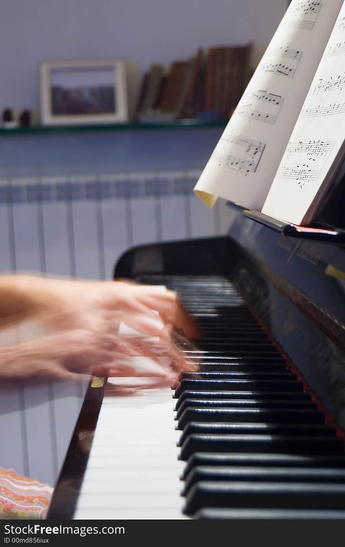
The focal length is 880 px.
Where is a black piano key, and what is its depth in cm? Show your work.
Position in the image: (256, 429)
Edge pixels: (183, 429), (334, 430)
Apparent size = √((334 − 183)² + (430 − 429)²) = 151 px
True size ≈ 9.0 cm
Distance from the camera = focal length × true size / apparent size = 880 × 9.0 / 151 = 52.5 cm
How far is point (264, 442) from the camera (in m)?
0.512
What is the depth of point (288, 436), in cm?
52.1
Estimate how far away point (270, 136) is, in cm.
71.1
